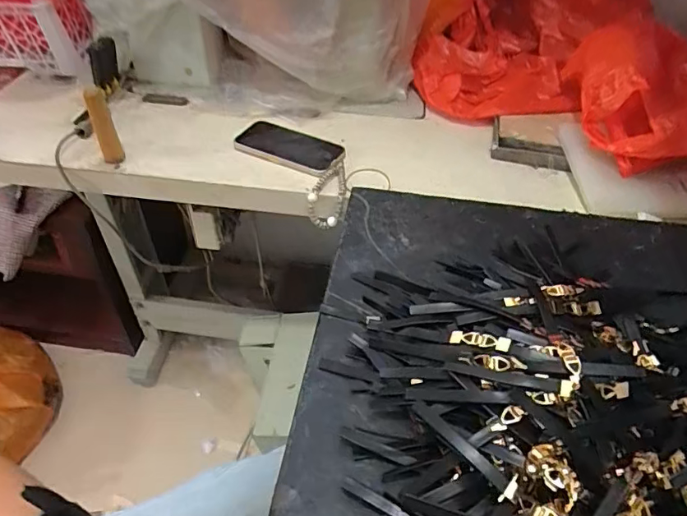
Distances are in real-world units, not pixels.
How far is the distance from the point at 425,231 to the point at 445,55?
44.6 cm

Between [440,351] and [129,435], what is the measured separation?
3.686 feet

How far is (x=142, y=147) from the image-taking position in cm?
74.6

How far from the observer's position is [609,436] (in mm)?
362

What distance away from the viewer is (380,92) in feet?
2.772

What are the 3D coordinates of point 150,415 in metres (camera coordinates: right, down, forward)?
(-0.496, 0.405, 1.281)

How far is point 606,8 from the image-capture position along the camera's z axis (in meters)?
0.835

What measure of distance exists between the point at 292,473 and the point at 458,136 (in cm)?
57.4

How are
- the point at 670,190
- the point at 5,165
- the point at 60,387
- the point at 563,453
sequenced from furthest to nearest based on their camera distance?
the point at 60,387, the point at 5,165, the point at 670,190, the point at 563,453

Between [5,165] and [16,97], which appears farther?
[16,97]

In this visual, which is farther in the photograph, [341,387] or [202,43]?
[202,43]

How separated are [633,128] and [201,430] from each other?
1.114 metres

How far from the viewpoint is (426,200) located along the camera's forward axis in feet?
2.086

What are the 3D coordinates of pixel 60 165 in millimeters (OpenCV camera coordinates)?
(-398, -130, 700)

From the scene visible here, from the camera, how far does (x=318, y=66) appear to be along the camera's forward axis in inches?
30.02

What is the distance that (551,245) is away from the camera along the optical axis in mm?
574

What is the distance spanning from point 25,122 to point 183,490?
23.71 inches

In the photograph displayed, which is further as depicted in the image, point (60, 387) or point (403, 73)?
point (60, 387)

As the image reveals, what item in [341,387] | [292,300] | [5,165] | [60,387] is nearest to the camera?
[341,387]

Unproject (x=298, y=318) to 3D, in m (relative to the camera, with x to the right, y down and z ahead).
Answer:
(-0.098, 0.133, 1.092)

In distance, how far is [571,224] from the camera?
60.4 centimetres

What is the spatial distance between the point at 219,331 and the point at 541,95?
864 millimetres

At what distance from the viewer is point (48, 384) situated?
1.218 metres
